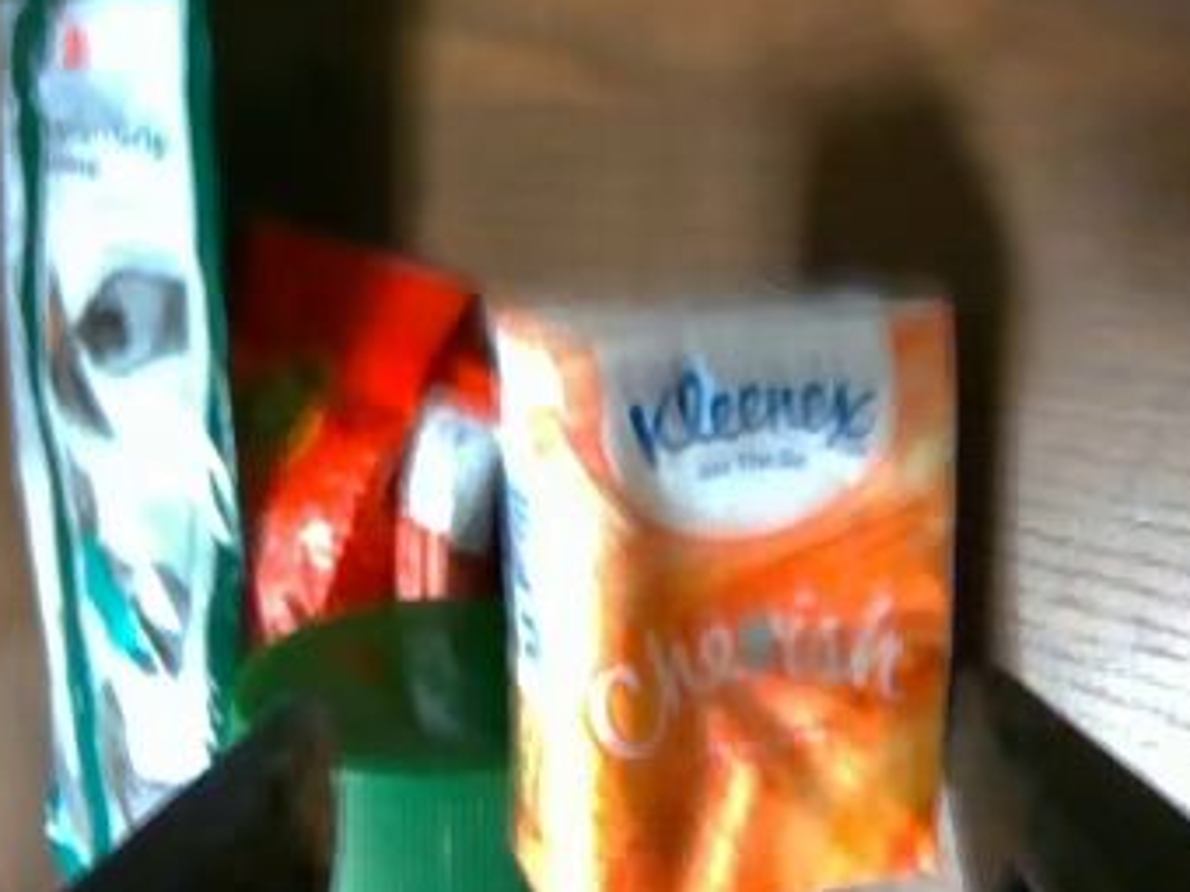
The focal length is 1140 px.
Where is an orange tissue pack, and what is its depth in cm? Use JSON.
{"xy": [722, 428], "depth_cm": 12.6}
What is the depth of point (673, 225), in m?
0.18
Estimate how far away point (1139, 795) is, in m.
0.07
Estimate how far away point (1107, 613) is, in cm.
13.9
